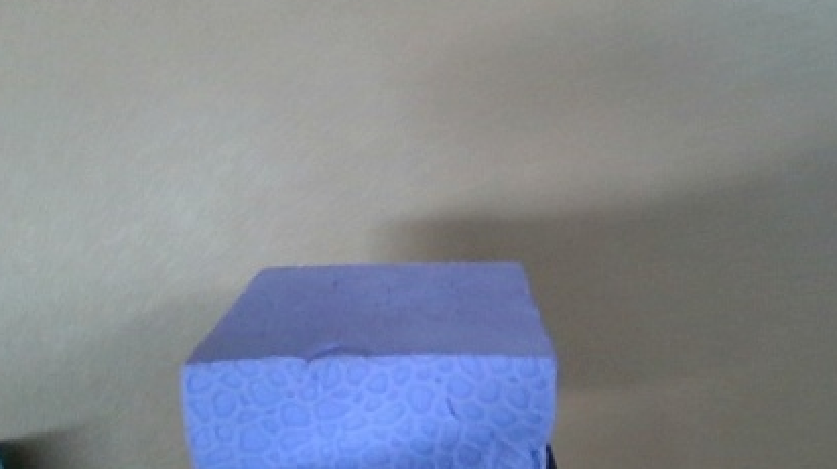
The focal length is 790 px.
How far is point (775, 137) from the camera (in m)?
0.245
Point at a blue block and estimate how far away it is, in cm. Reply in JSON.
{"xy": [370, 400], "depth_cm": 12.1}
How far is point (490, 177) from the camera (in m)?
0.250
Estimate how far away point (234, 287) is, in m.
0.257
